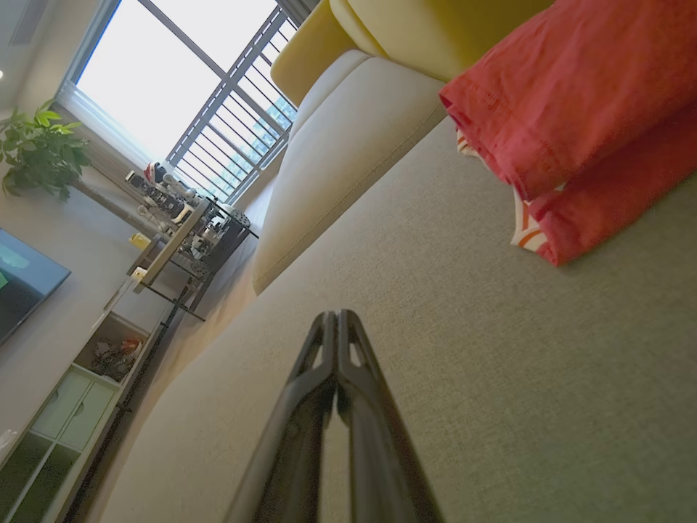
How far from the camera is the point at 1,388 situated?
1.942m

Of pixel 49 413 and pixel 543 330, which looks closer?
pixel 543 330

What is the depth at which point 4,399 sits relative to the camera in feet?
6.312

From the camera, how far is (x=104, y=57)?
3637 millimetres

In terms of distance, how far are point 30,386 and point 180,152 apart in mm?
2890

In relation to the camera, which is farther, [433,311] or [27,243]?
[27,243]

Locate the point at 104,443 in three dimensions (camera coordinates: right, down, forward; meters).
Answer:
(-1.616, 1.203, 2.179)

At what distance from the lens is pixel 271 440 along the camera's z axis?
6.3 centimetres

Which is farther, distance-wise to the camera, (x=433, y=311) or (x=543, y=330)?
(x=433, y=311)

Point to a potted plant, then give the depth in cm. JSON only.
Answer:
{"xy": [41, 156], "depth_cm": 289.7}

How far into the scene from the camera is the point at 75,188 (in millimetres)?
3241

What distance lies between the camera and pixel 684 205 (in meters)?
0.161

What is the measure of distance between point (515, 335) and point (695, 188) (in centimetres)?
10.0

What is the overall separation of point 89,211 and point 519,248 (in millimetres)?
4024

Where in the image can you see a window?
(172, 80)

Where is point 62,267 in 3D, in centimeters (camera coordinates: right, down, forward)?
(-224.6, 4.3, 267.2)

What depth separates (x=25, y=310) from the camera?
2.274 meters

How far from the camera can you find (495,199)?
0.251m

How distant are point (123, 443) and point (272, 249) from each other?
1987mm
